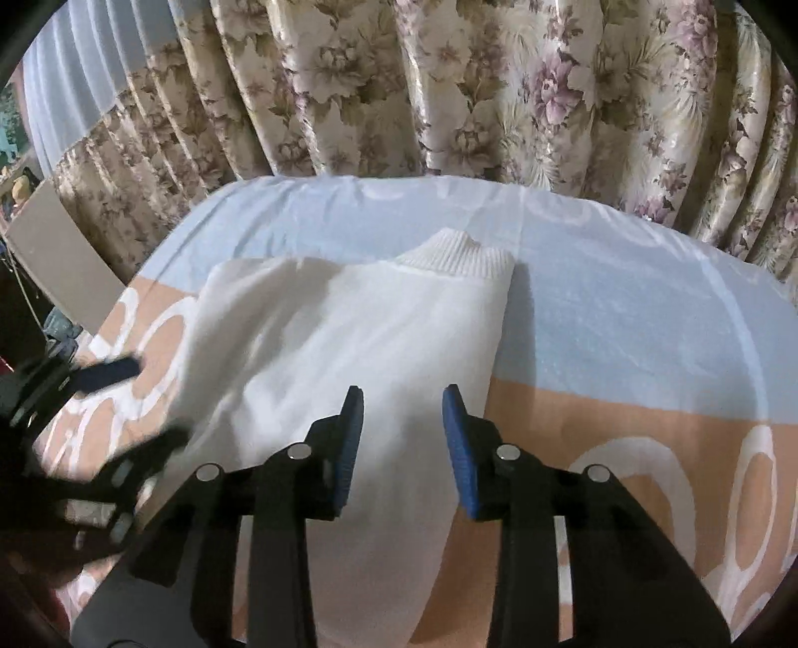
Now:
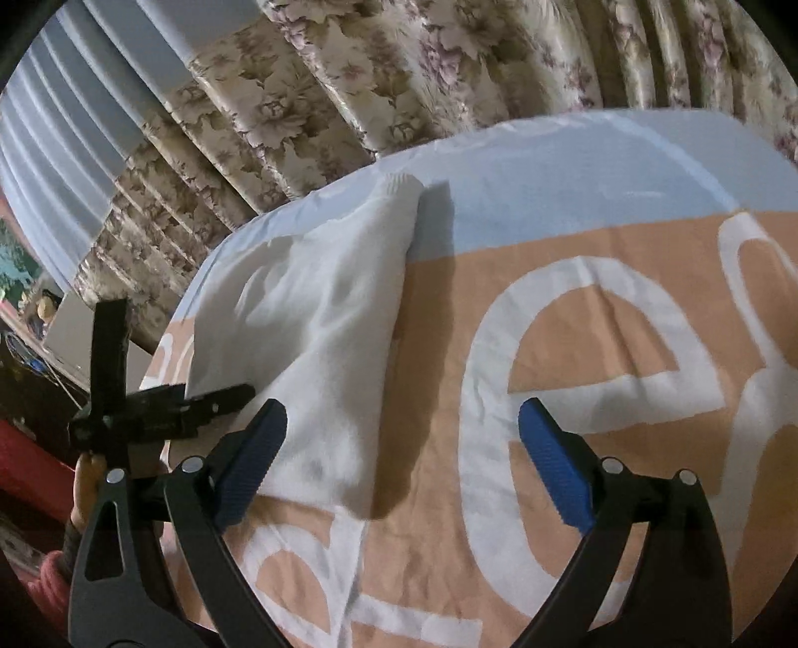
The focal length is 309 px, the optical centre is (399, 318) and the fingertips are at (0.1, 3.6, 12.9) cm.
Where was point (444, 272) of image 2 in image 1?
[522, 407]
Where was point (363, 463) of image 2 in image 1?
[408, 615]
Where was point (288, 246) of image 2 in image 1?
[326, 279]
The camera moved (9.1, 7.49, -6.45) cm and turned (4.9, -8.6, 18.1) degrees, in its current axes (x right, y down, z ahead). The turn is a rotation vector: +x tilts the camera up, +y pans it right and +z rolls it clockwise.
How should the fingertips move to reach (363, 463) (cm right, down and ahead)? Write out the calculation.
Match in image 1: (408, 615)
Lens distortion: too large to triangulate
Estimated depth ≈ 15.1 cm
Right of the camera ≈ -1.9 cm
Down from the camera ≈ 7.7 cm
From the fingertips = (right, down, depth) - fingertips = (-1.9, 7.7, 15.1) - (0.1, 3.6, 12.9) = (-2.0, 4.1, 2.2) cm
Between the fingers? no
